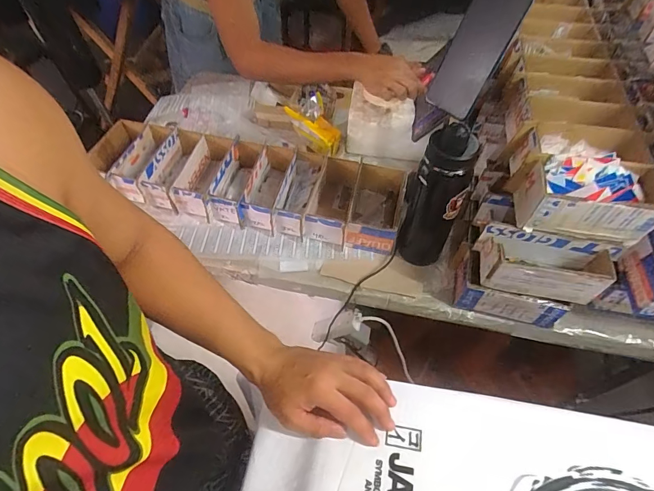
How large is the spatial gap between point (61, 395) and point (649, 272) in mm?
689

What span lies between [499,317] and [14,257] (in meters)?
0.641

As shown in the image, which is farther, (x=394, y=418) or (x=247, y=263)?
(x=247, y=263)

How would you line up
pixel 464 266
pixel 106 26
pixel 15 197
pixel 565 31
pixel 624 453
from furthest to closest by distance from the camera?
pixel 106 26 > pixel 565 31 > pixel 464 266 > pixel 624 453 > pixel 15 197

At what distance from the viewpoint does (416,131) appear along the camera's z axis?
770 mm

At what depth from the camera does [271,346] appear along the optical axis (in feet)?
1.460

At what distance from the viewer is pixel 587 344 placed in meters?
0.649

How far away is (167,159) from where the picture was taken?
814mm

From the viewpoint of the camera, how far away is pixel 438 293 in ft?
2.181

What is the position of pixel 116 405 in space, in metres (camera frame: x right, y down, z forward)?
(-0.132, 0.100, 0.240)

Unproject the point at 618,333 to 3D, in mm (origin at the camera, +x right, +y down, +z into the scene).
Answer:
(481, 144, 631)

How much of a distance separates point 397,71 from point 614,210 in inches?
18.70

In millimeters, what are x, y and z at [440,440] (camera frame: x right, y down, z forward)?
(122, 210, 415)

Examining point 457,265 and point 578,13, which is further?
point 578,13

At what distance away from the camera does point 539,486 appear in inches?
15.37

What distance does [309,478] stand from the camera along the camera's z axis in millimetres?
401

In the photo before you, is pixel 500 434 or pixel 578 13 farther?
pixel 578 13

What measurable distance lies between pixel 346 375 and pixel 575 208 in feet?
1.174

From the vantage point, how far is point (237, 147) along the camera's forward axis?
31.96 inches

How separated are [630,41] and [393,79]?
421mm

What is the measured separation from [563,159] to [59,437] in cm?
59.3

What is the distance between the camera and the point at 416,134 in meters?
0.763

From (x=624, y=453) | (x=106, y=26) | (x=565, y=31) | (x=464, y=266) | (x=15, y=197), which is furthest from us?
(x=106, y=26)
